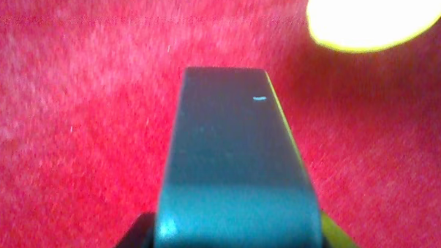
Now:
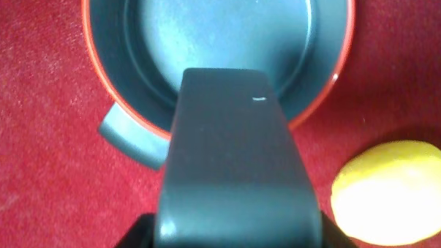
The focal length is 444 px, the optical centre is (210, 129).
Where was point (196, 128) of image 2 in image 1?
moved
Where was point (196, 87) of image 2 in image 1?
moved
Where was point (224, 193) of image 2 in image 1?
moved
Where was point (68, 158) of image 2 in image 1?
out of view
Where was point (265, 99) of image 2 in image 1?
moved
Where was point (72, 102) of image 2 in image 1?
out of view
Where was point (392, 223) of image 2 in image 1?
[369, 19]
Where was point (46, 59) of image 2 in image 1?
out of view
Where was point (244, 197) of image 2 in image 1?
moved
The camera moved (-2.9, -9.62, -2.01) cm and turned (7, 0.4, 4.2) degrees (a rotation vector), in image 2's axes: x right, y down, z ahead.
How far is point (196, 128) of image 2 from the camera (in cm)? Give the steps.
In image 1: it moved, so can't triangulate
Depth ~ 12.3 cm
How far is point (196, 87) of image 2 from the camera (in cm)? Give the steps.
In image 1: it moved, so can't triangulate
Depth ~ 15.4 cm
